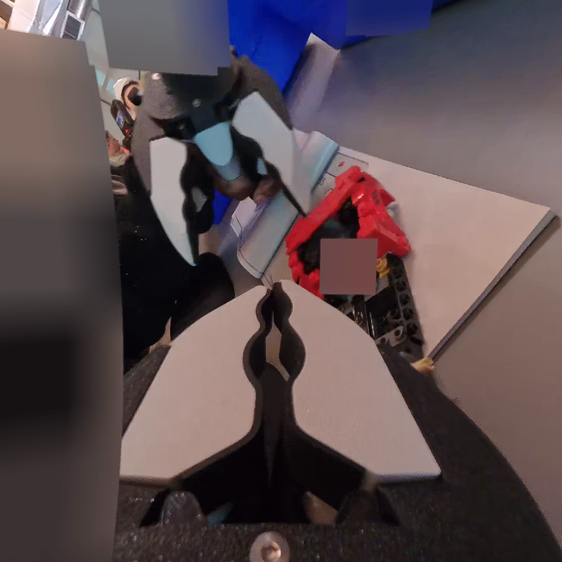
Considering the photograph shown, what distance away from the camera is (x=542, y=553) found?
5.0 centimetres

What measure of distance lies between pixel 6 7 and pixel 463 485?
647.6cm

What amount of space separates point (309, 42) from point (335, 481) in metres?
0.523

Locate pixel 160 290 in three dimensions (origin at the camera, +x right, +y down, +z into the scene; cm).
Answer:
(-14.5, 1.4, 41.5)

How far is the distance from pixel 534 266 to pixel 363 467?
4.22 inches

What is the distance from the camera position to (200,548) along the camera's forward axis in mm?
46

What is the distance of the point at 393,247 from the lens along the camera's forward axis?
0.571 feet

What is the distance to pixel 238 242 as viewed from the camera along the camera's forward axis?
1.382 feet

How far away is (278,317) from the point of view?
119mm

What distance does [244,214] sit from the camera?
1.409 feet

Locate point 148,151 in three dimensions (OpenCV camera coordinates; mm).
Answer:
(-93, -87, 250)

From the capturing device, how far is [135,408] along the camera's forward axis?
7.4 cm

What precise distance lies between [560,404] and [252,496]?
148 millimetres

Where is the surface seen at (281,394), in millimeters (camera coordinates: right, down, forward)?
(0, 73, 212)

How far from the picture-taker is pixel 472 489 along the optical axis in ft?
0.192

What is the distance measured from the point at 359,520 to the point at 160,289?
15.52 inches

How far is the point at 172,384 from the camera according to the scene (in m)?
0.080

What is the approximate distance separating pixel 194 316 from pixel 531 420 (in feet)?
1.101
